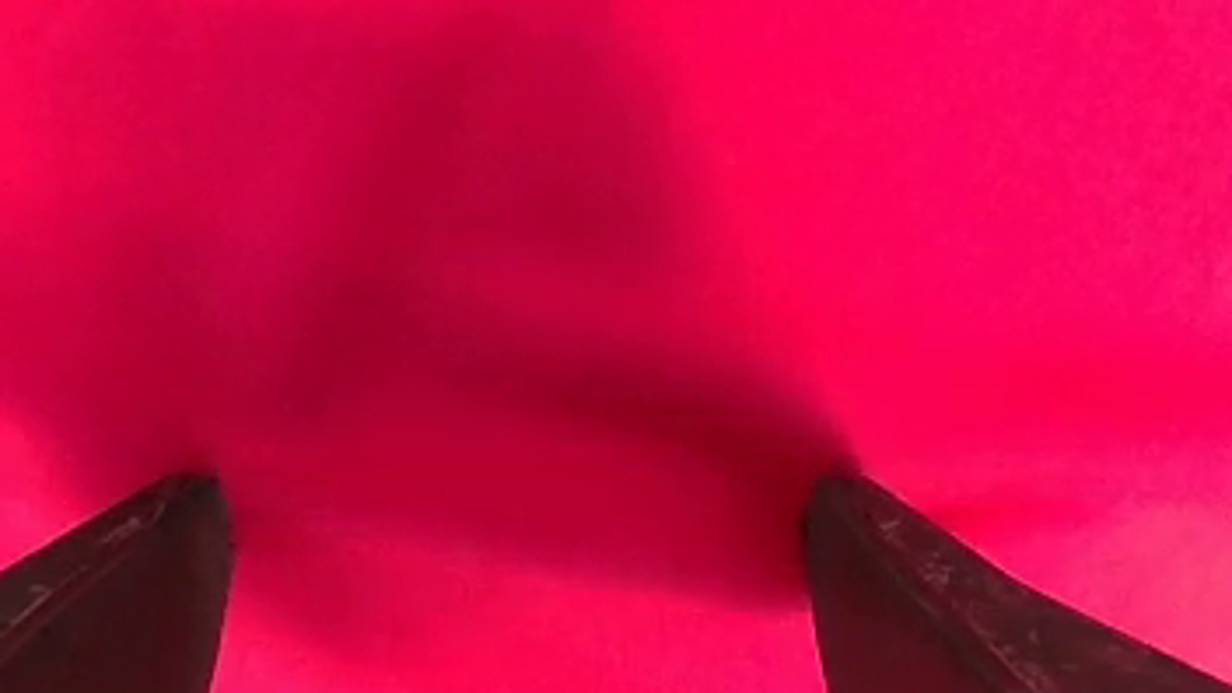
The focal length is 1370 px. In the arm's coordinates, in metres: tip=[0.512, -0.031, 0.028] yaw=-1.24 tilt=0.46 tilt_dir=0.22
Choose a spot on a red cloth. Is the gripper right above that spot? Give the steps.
Red cloth: at (498, 26)
Going straight down, the gripper lands at: (512, 496)
Offset right in the image ≈ 0.000 m
Offset up in the image ≈ 0.051 m
Image right, in the arm's axes = (cos(yaw), sin(yaw)) = (cos(-1.24), sin(-1.24)) = (0.325, -0.946)
Image up, in the arm's axes = (-sin(yaw), cos(yaw)) = (0.946, 0.325)
Move = offset right × image right + offset up × image up = 0.000 × (0.325, -0.946) + 0.051 × (0.946, 0.325) = (0.048, 0.017) m
Goal = tip + move = (0.512, -0.031) + (0.048, 0.017) = (0.560, -0.014) m
Length of the move = √(0.048² + 0.017²) = 0.051 m
Lined up (within 0.02 m)? 0.051 ≥ 0.02, so no
